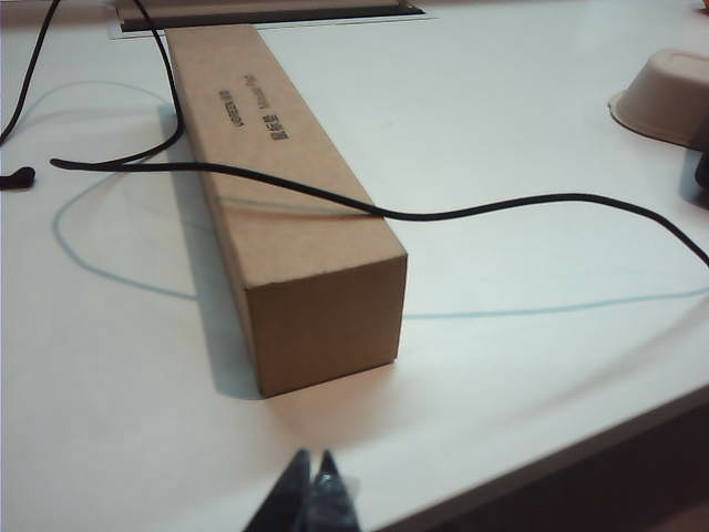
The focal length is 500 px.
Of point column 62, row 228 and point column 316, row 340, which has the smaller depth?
point column 316, row 340
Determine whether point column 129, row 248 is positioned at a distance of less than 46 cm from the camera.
Yes
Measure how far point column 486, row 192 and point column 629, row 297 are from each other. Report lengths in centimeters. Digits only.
12.0
